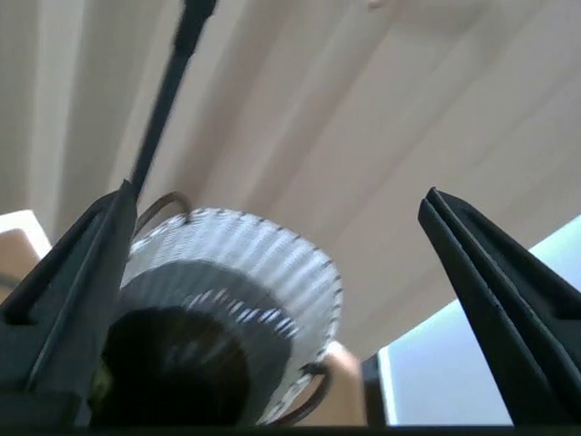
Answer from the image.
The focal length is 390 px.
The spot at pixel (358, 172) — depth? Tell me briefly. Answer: Roughly 34.4 inches.
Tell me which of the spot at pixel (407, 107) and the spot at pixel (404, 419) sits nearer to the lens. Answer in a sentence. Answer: That's the spot at pixel (407, 107).
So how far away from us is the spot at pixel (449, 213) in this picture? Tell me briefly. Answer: About 7.9 inches from the camera.
